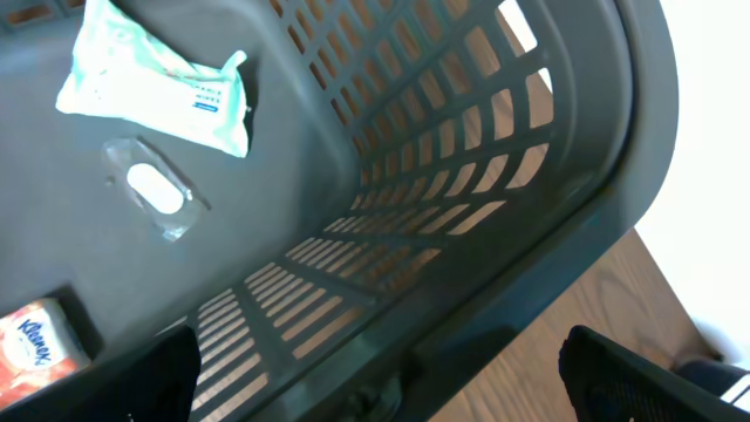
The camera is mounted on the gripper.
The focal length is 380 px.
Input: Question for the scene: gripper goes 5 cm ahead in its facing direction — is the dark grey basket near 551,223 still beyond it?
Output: no
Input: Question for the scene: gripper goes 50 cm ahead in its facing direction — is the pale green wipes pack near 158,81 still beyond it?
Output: no
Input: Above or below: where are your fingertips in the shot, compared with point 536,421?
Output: above
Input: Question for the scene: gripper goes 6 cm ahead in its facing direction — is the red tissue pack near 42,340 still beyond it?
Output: yes
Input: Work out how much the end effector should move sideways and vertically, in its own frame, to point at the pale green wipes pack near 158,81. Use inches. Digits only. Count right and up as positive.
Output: (-6.5, 1.4)
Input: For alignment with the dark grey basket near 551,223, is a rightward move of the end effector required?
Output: yes
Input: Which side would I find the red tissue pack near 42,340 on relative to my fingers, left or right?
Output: left
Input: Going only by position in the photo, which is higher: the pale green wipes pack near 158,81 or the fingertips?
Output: the pale green wipes pack near 158,81
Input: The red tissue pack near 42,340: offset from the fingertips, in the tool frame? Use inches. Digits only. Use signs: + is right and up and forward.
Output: (-8.9, -4.7, 4.7)
